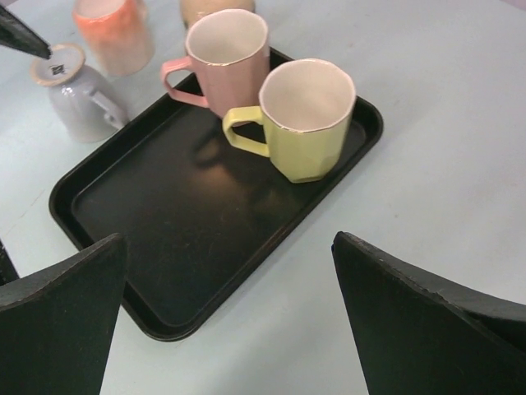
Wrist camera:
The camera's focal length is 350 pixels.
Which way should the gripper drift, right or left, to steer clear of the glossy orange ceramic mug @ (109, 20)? Right
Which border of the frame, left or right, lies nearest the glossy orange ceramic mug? Left
